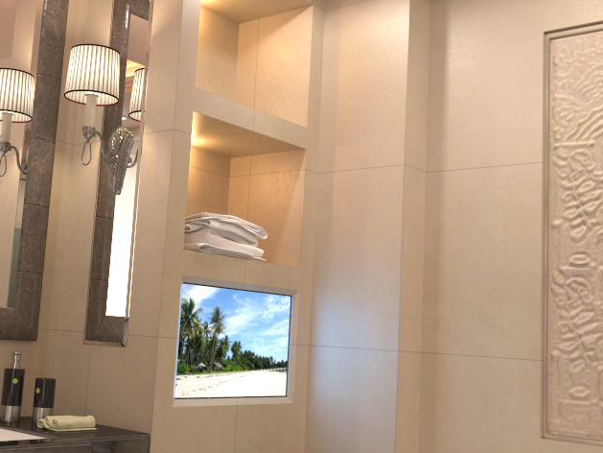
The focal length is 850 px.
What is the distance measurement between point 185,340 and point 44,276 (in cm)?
55

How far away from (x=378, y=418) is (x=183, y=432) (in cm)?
70

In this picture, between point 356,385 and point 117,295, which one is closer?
point 117,295

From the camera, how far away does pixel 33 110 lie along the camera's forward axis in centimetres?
275

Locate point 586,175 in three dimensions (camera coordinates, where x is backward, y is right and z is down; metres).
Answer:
(-2.79, 0.90, -0.16)

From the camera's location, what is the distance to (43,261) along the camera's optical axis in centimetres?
275

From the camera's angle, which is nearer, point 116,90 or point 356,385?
point 116,90

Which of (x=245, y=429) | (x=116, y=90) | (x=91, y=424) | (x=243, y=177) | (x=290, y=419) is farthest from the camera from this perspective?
(x=243, y=177)

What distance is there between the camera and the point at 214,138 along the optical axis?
306 cm

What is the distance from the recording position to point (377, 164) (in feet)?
10.0

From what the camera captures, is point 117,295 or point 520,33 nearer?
point 117,295

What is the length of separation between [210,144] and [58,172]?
0.59 meters

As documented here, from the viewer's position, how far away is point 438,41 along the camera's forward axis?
3.15 metres

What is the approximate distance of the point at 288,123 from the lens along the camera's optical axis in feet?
10.1

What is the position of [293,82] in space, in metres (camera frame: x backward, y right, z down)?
(-3.24, -0.03, -0.55)

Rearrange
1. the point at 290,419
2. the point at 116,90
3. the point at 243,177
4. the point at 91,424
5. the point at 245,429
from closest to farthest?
the point at 91,424 → the point at 116,90 → the point at 245,429 → the point at 290,419 → the point at 243,177

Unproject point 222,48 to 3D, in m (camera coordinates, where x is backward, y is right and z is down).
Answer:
(-3.38, -0.31, -0.71)

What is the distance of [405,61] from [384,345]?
1.00m

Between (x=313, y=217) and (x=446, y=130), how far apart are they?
0.57 m

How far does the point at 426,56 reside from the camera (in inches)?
124

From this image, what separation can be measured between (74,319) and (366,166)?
1.16m

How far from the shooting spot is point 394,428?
2880mm

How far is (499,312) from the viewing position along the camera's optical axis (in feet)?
9.43
